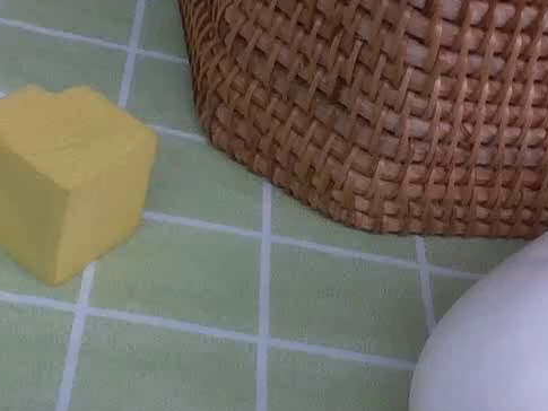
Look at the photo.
From where the picture was taken, pixel (x=393, y=312) is about 29 cm away.
From where the picture was taken, pixel (x=210, y=63) is about 31 cm away.
From where the picture was taken, pixel (x=525, y=372) is about 22 cm away.
From where the picture was taken, pixel (x=268, y=289) is about 28 cm away.
From where the picture was taken, pixel (x=507, y=377) is about 22 cm away.
From where the picture was taken, pixel (x=260, y=32) is about 29 cm away.
